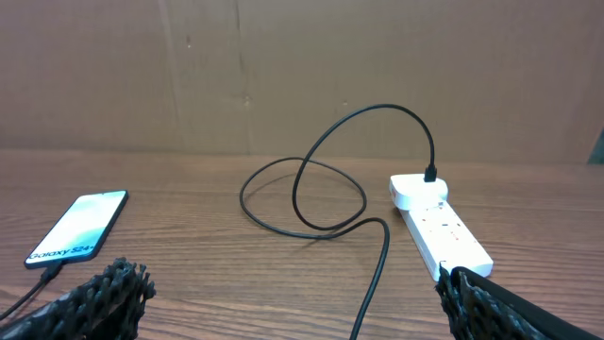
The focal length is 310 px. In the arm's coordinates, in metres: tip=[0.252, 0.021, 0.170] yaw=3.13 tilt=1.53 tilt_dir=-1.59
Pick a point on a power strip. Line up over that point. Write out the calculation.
Power strip: at (449, 246)
Where the gripper would land: below the picture
Offset right in the picture ≈ 0.164 m
Offset up in the picture ≈ 0.195 m
Picture right, in the arm's axes = (cos(yaw), sin(yaw)) = (cos(3.13), sin(3.13)) = (-1.000, 0.012)
Picture up, in the arm's axes = (-sin(yaw), cos(yaw)) = (-0.012, -1.000)
Move = offset right × picture right + offset up × picture up = 0.164 × (-1.000, 0.012) + 0.195 × (-0.012, -1.000) = (-0.166, -0.193) m
Goal = tip + move = (0.252, 0.021) + (-0.166, -0.193) = (0.086, -0.172) m
Length of the move = √((-0.166)² + (-0.193)²) = 0.255 m
Lined up before moving (within 0.02 m)? 0.255 ≥ 0.02, so no
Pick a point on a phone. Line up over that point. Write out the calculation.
Phone: at (72, 242)
Where the gripper would land: below the picture
Offset right in the picture ≈ -0.291 m
Offset up in the picture ≈ 0.232 m
Picture right, in the arm's axes = (cos(yaw), sin(yaw)) = (cos(3.13), sin(3.13)) = (-1.000, 0.012)
Picture up, in the arm's axes = (-sin(yaw), cos(yaw)) = (-0.012, -1.000)
Move = offset right × picture right + offset up × picture up = -0.291 × (-1.000, 0.012) + 0.232 × (-0.012, -1.000) = (0.288, -0.235) m
Goal = tip + move = (0.252, 0.021) + (0.288, -0.235) = (0.540, -0.214) m
Length of the move = √(0.288² + (-0.235)²) = 0.372 m
Lined up before moving (within 0.02 m)? 0.372 ≥ 0.02, so no
